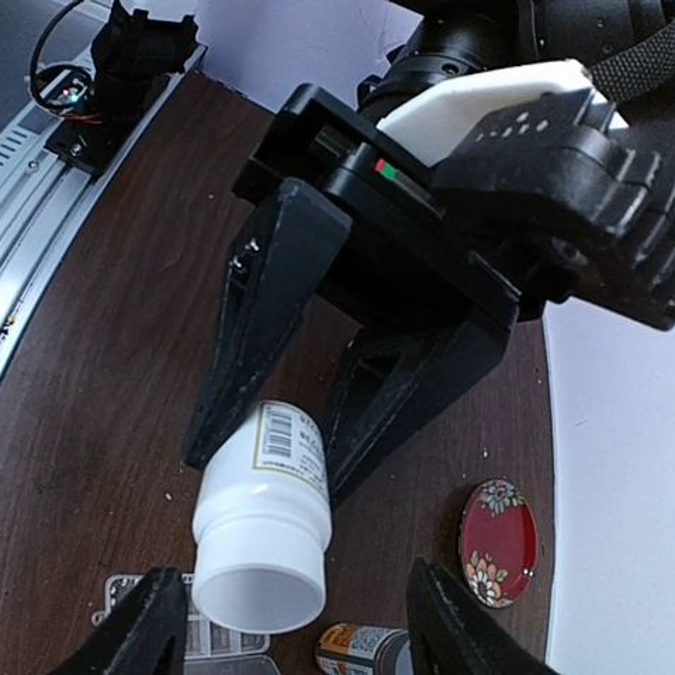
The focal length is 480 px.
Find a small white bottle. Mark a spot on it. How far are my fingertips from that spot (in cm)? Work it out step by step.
Where the fingertips would meet: at (297, 589), depth ≈ 9.2 cm
Small white bottle: at (262, 526), depth ≈ 9.3 cm
Ahead = object depth − fingertip depth = 9.3 − 9.2 = 0.1 cm
Right of the fingertips ≈ -0.7 cm
Down from the fingertips ≈ -1.5 cm
Distance = √(ahead² + right² + down²) = √(0.1² + (-0.7)² + (-1.5)²) = 1.7 cm
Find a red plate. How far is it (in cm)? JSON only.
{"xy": [499, 537], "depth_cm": 50.5}
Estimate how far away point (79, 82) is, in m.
0.463
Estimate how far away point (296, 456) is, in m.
0.114
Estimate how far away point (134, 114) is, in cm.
46.0
